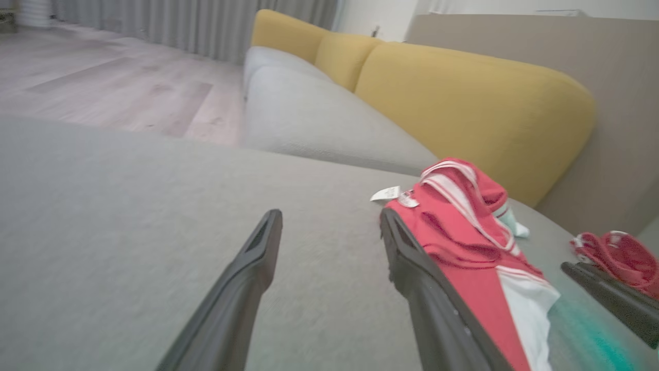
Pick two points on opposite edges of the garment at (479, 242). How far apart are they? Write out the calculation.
Actual span ≈ 23.2 cm
Edge pixels: (424, 171), (548, 329)
Span in pixels = √((548 - 424)² + (329 - 171)²) = 201 px
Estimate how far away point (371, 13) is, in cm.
214.3
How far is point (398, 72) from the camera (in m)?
1.16
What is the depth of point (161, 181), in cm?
23.3
